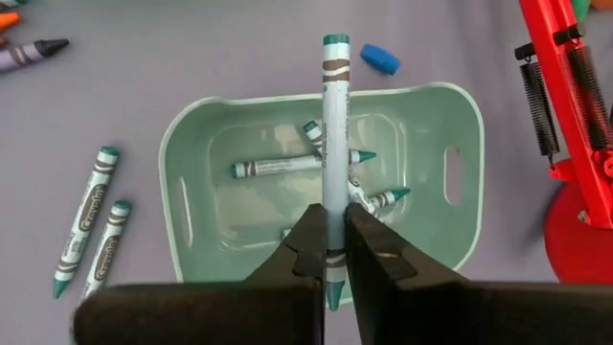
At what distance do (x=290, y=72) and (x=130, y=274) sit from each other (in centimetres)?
15.5

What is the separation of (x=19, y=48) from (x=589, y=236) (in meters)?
0.351

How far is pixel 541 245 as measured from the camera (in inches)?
10.25

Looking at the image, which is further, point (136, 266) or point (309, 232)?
point (136, 266)

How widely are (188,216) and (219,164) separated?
4.5cm

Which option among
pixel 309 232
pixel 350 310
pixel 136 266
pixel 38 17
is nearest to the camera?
pixel 309 232

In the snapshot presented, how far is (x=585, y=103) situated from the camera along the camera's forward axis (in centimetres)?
16.7

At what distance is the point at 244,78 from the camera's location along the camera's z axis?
183 mm

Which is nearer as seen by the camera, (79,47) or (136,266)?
(79,47)

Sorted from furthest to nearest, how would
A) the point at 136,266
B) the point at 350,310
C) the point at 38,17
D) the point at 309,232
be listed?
the point at 350,310, the point at 136,266, the point at 38,17, the point at 309,232

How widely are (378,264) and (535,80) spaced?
0.587ft

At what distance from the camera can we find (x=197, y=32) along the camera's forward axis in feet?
0.568

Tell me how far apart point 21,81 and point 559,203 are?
14.12 inches

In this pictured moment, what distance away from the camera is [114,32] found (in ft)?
0.536

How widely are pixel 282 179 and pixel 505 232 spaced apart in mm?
189

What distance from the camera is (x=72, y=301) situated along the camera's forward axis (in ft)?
0.594

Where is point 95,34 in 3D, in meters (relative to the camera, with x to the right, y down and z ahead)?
(-0.110, -0.072, 0.162)

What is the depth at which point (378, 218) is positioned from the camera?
214 millimetres

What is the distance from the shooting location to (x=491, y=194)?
0.239 meters

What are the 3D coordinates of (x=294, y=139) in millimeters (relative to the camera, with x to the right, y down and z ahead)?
(-7, -20, 194)

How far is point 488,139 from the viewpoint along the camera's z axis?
0.755 feet

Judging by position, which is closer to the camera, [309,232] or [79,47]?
[309,232]

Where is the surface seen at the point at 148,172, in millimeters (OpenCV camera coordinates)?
(-90, 0, 179)
